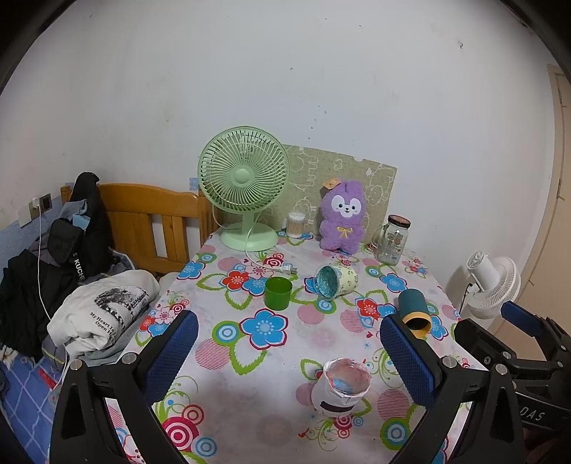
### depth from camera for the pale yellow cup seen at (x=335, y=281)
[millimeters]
about 450 mm

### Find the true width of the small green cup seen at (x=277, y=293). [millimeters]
about 50 mm

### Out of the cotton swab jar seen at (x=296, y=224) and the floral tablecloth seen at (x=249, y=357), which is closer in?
the floral tablecloth

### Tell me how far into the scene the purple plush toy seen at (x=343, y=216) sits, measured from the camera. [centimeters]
about 62.6 cm

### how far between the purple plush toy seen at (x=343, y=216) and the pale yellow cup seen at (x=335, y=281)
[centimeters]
about 24.8 cm

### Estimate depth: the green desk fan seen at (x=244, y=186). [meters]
about 0.480 m

